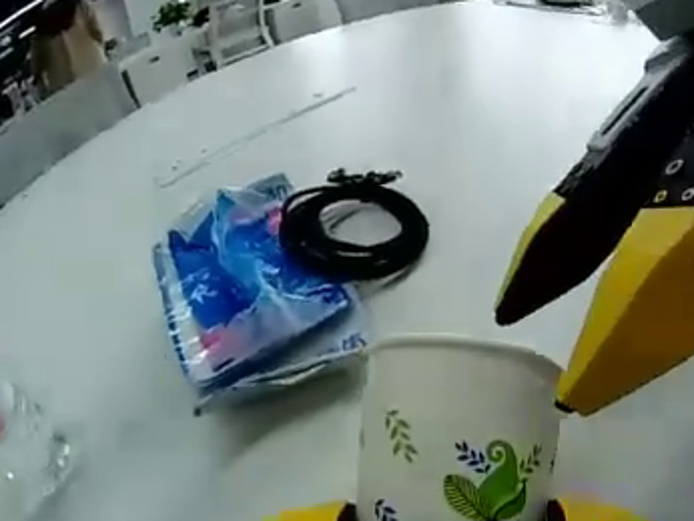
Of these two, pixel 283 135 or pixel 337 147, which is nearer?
pixel 337 147

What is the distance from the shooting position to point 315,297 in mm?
246

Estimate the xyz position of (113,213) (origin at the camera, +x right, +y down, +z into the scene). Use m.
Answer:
(-0.298, -0.067, 0.475)

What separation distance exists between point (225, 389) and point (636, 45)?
103.4 centimetres

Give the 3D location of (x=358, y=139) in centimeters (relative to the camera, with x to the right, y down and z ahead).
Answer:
(0.8, -13.0, 44.5)

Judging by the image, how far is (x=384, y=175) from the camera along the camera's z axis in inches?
13.10

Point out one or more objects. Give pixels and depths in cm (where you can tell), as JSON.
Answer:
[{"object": "coiled black cable", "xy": [352, 227]}, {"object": "white paper cup", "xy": [460, 483], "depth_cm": 8.3}, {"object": "blue plastic packet", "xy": [251, 293], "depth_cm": 22.0}, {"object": "white table", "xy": [460, 103], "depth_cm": 48.3}]

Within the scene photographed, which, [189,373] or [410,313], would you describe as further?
[410,313]

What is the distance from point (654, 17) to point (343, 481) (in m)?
0.232

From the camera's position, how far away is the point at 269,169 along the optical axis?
17.14 inches

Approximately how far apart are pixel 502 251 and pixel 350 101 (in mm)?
371

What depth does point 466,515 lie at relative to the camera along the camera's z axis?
80mm

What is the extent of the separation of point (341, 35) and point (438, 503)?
114.0cm

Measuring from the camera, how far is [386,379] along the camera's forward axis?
0.104 m

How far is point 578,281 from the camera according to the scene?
0.428 ft

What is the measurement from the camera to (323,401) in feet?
0.698

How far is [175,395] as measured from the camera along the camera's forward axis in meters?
0.239

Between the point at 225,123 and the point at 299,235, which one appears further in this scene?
the point at 225,123
